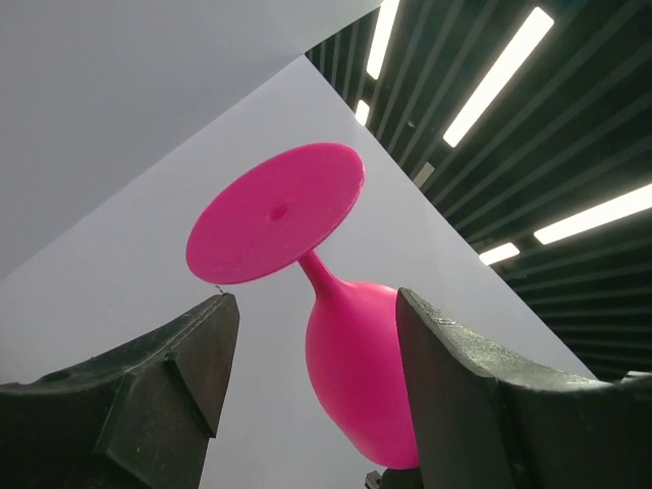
Prompt: Is point (193, 393) more distant from the camera than 4.4cm?
[A] No
[B] Yes
Response: B

Prompt: Determine whether point (379, 163) is positioned at a distance of less than 210cm from the camera.
[A] Yes
[B] No
Response: A

Prompt: Along the viewing direction, how far away is point (634, 215)?
[A] 68.9cm
[B] 349.6cm
[C] 118.4cm
[D] 203.5cm
Response: D

Prompt: I want to know how far point (0, 256) is from the camera.
[A] 77.0cm
[B] 51.3cm
[C] 34.1cm
[D] 115.7cm
Response: A

Prompt: Is point (33, 42) more distant from the camera than 40cm?
[A] No
[B] Yes
Response: B

Prompt: Camera distance of point (290, 310)?
[A] 86.5cm
[B] 351.5cm
[C] 174.4cm
Response: A

Prompt: Point (595, 242) is how far from the camera?
[A] 89.7cm
[B] 388.6cm
[C] 238.4cm
[D] 146.2cm
Response: C

